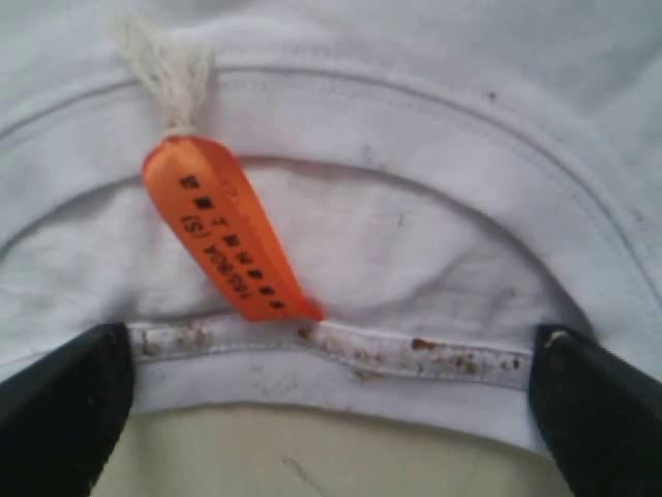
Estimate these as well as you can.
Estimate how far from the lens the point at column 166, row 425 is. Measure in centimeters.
about 13.2 cm

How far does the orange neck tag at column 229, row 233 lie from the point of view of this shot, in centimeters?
about 10.0 cm

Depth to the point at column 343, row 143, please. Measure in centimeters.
about 10.5 cm

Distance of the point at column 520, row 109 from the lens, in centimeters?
about 10.4 cm

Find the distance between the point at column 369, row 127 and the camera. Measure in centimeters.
about 10.5 cm

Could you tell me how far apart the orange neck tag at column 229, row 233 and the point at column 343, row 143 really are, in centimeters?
about 3.0 cm

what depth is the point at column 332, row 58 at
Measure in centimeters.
about 10.2 cm

